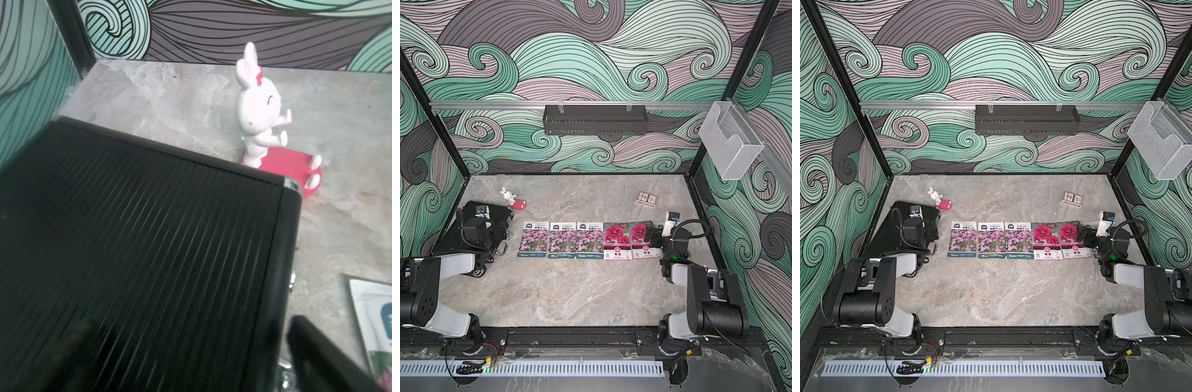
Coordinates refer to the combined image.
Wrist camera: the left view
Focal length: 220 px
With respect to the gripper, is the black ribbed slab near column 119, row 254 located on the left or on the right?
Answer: Left.
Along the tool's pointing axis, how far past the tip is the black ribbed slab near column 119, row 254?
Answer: 0.036 meters.
